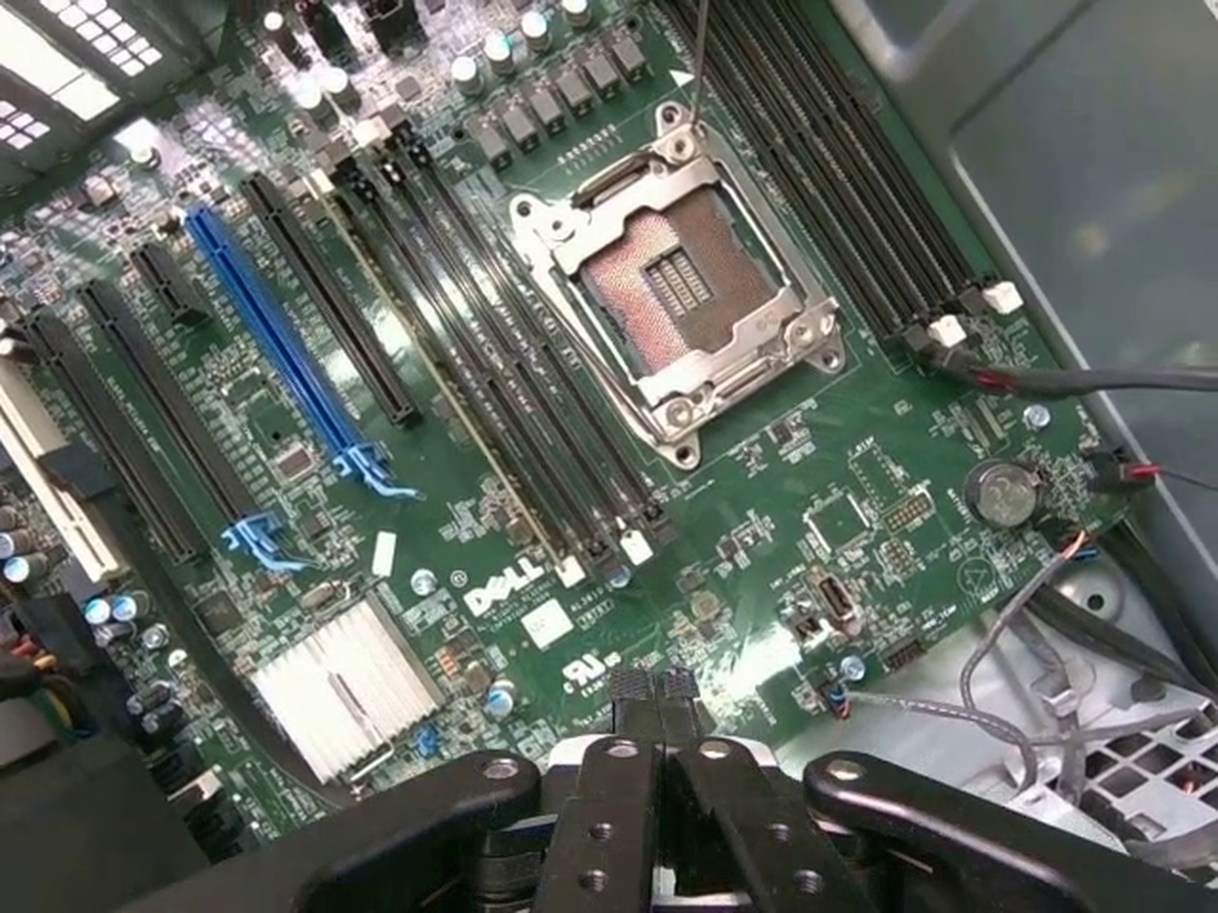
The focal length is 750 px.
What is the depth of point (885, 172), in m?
0.24
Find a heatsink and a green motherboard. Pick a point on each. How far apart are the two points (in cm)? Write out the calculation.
Heatsink: at (349, 689), depth ≈ 23.1 cm
Green motherboard: at (805, 552), depth ≈ 24.3 cm
Difference across the image ≈ 15.0 cm
Depth difference = 24.3 − 23.1 = 1.2 cm
Total distance = √(difference across the image² + depth difference²) = √(15.0² + 1.2²) = 15.0 cm
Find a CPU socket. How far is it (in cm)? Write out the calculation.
Position in the image: (687, 299)
Edge pixels: (604, 171), (749, 392)
Apparent size = √((749 − 604)² + (392 − 171)²) = 264 px
True size ≈ 8.4 cm
Distance = focal length × true size ÷ apparent size = 750 × 8.4 ÷ 264 = 23.9 cm
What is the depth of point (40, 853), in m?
0.17
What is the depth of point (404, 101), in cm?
24.1
